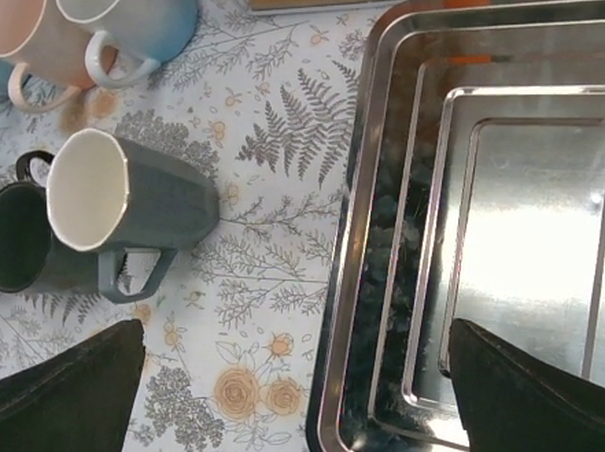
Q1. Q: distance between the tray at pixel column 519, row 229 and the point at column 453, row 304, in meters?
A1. 0.06 m.

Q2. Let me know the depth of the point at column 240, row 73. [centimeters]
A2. 47 cm.

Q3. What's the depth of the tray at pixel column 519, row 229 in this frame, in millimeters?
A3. 351 mm.

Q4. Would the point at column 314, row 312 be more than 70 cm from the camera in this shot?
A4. No.

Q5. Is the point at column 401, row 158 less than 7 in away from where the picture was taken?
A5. No.

